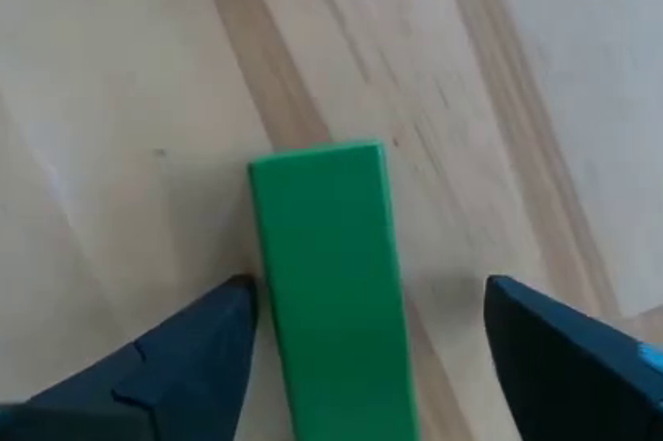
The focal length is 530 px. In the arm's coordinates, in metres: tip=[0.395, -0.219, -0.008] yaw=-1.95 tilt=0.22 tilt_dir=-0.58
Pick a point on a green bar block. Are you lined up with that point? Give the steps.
Green bar block: pixel (332, 304)
Spot straight below the gripper: (375, 297)
Gap right in the picture ~ -0.010 m
Gap up in the picture ~ 0.004 m
Picture right, in the arm's axes = (cos(yaw), sin(yaw)) = (cos(-1.95), sin(-1.95)) = (-0.370, -0.929)
Picture up, in the arm's axes = (-sin(yaw), cos(yaw)) = (0.929, -0.370)
Move = gap right * picture right + gap up * picture up = -0.010 * (-0.370, -0.929) + 0.004 * (0.929, -0.370) = (0.007, 0.008) m
Target = tip + move = (0.395, -0.219) + (0.007, 0.008) = (0.402, -0.211) m
Distance to move = sqrt(0.007**2 + 0.008**2) = 0.011 m
Lined up (within 0.02 m)? 0.011 < 0.02, so yes
